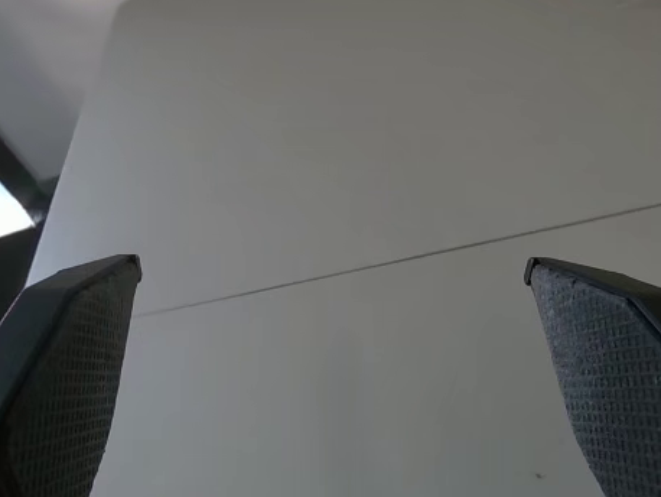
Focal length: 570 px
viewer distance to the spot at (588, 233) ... 26 cm
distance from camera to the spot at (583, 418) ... 9 cm
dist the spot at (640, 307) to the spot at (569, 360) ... 2 cm
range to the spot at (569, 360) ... 9 cm
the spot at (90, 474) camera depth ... 7 cm
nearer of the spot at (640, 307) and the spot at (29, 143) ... the spot at (640, 307)
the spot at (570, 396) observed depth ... 9 cm
